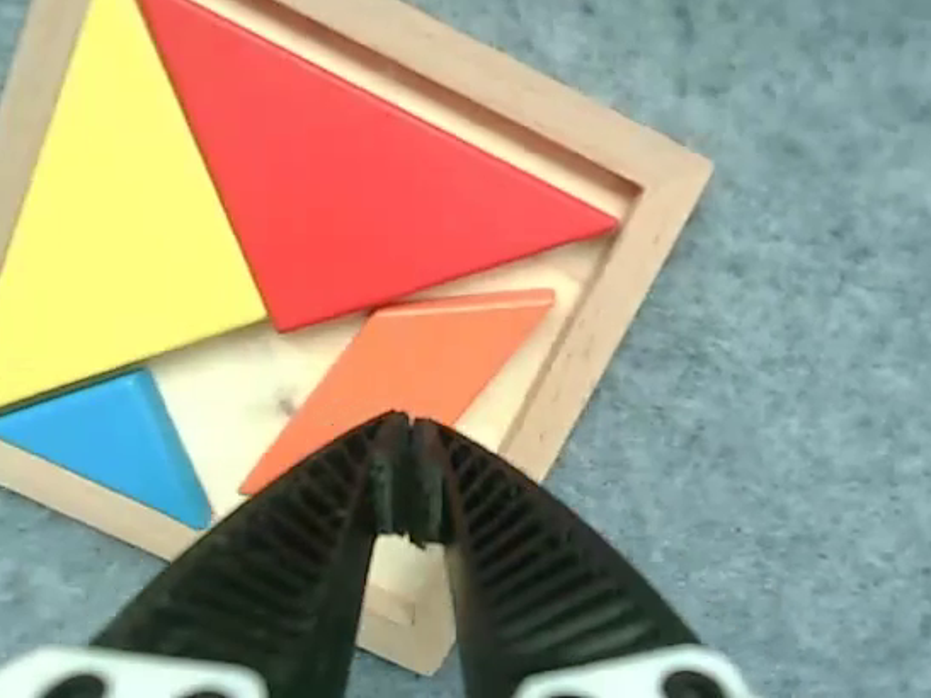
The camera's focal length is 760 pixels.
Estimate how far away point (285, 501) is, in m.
0.101
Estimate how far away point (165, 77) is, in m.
0.135
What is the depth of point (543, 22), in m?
0.141
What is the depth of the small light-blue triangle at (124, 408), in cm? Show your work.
Real size ≈ 2.4 cm
Opposite edges: (92, 480), (143, 370)
Apparent size = sqrt((143 - 92)^2 + (480 - 370)^2) = 121 px
Distance = focal length * real size / apparent size = 760 * 2.4 / 121 = 15.1 cm
